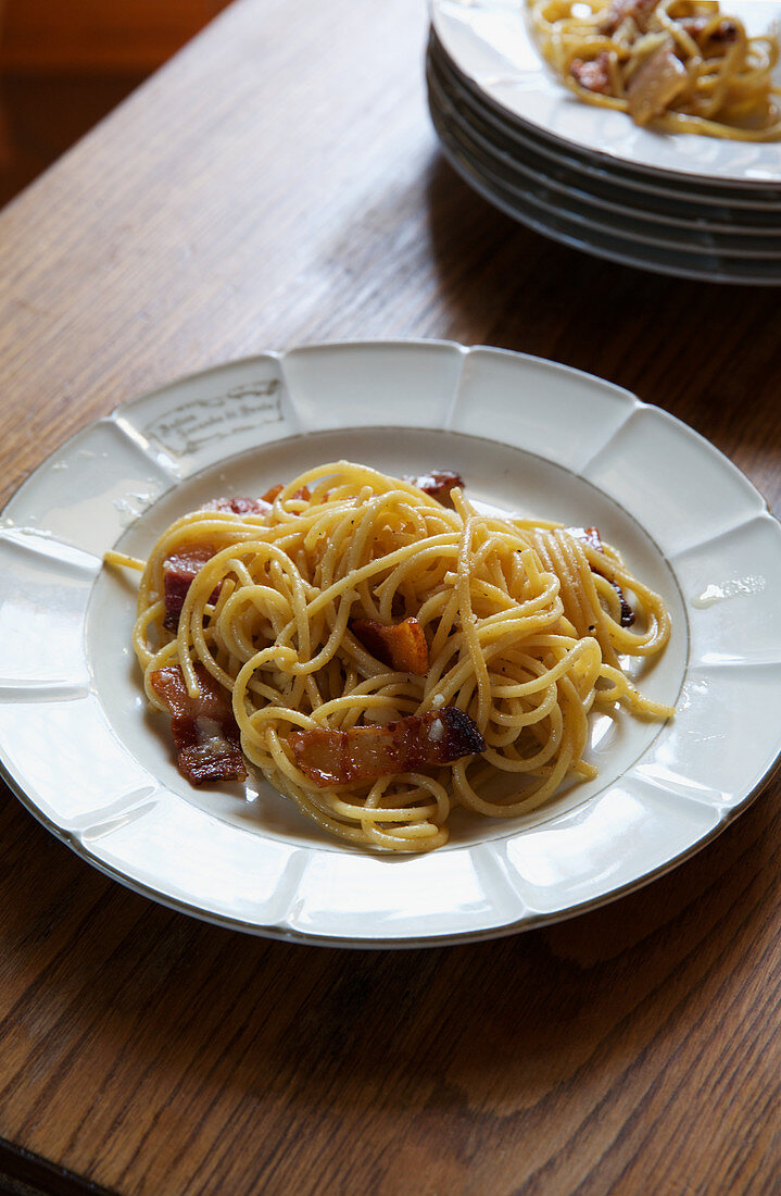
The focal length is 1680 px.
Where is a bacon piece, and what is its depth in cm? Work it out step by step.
Position in the image: (386, 746)
Edges: (298, 761), (479, 732)
Apparent size = √((479 - 298)² + (761 - 732)²) = 183 px
Physical size ≈ 5.7 cm
Distance = focal length × physical size / apparent size = 1680 × 5.7 / 183 = 52.3 cm
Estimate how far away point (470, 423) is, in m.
0.620
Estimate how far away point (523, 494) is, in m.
0.613
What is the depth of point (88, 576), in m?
0.568
